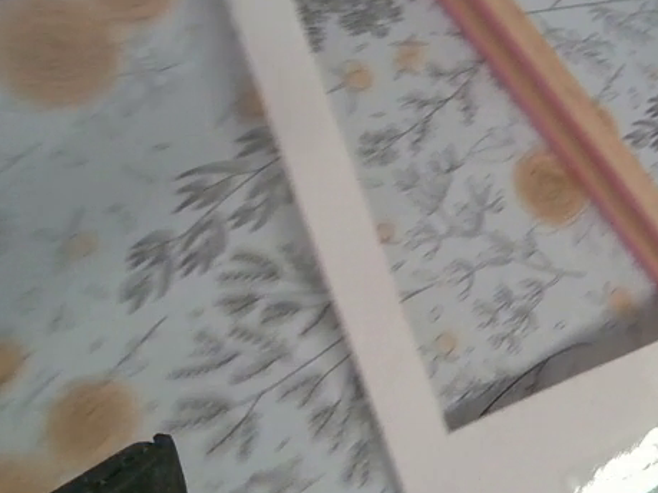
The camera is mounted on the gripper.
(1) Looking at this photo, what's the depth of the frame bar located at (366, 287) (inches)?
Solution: About 9.9 inches.
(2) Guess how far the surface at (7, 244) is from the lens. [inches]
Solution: About 9.6 inches.
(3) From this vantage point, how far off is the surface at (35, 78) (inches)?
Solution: About 10.1 inches.
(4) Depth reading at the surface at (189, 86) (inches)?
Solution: About 10.5 inches.
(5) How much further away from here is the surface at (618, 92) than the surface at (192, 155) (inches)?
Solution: About 1.8 inches.
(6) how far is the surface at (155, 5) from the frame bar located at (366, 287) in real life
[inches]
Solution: About 5.8 inches.
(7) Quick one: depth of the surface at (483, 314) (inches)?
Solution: About 10.6 inches.
